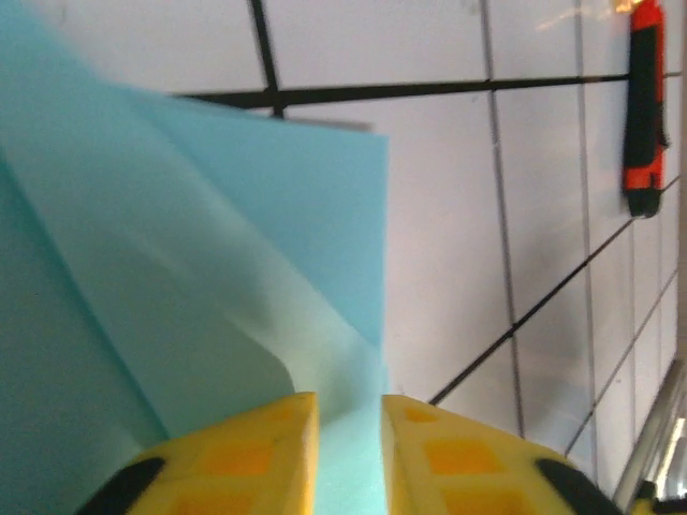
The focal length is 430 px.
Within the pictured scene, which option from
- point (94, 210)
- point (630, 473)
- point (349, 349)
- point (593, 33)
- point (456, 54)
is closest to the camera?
point (94, 210)

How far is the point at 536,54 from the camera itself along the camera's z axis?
18.4 centimetres

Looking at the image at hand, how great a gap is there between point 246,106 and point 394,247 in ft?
0.190

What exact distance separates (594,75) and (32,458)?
0.292 meters

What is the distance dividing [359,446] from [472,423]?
0.172 feet

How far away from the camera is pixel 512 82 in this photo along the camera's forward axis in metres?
0.170

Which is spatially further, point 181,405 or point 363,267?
point 363,267

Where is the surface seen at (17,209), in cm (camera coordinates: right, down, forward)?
(-4.9, -0.8, 6.3)

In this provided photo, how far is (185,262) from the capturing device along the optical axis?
81 mm

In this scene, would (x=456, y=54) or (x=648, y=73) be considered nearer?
(x=456, y=54)

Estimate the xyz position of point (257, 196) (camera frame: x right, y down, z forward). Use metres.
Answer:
(-0.018, -0.014, 0.092)

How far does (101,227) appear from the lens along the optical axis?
0.071 metres

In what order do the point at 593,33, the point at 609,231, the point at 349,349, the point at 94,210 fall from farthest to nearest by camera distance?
the point at 609,231 → the point at 593,33 → the point at 349,349 → the point at 94,210

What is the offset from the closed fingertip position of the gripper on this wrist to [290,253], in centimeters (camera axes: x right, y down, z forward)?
(-1.3, -3.6, 0.5)

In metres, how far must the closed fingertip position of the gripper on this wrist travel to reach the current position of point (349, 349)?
0.023

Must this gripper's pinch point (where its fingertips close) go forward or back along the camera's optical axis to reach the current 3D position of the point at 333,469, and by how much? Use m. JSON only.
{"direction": "forward", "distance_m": 0.019}

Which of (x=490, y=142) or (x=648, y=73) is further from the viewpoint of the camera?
(x=648, y=73)

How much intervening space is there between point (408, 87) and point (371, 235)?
0.151ft

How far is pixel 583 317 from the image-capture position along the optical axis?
248 millimetres

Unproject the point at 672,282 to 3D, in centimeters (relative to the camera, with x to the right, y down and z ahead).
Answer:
(35.2, 2.4, 44.7)

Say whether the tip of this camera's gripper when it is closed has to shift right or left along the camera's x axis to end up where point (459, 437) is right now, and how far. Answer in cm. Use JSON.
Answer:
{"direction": "right", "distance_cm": 1.9}

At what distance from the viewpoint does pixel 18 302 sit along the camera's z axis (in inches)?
2.51

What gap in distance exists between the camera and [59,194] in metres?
0.067

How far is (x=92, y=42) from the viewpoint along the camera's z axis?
0.069m

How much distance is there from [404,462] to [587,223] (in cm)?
23.1

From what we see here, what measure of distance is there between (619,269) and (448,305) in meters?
0.222

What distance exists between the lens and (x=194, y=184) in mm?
82
